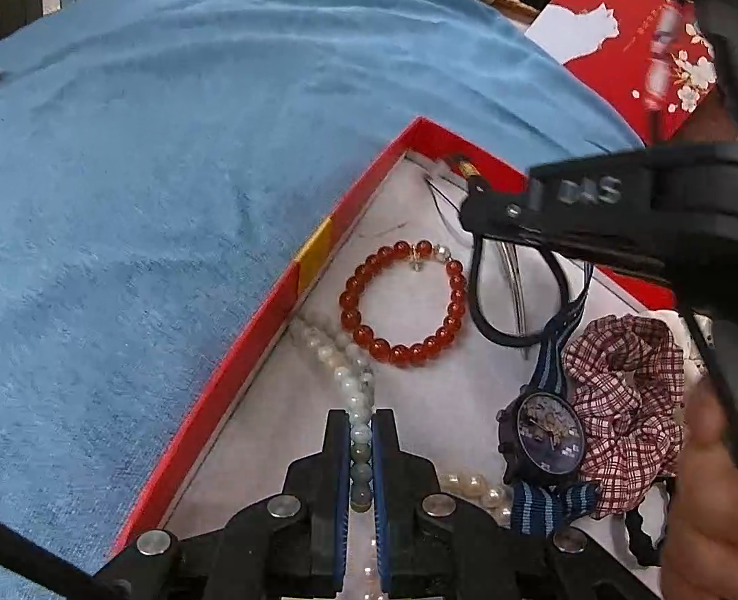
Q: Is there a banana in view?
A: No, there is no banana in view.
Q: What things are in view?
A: Beaded bracelets, a watch, a scrunchie, a red-edged tray, a blue cloth and a gripper
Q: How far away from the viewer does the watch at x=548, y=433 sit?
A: 14.7 cm.
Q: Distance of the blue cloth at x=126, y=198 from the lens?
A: 15.5 cm.
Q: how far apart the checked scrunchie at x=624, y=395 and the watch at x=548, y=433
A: 3.6 cm.
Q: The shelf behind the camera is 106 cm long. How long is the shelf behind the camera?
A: The shelf behind the camera is 106 cm long.
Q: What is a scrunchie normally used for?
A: It is used for tying back hair.
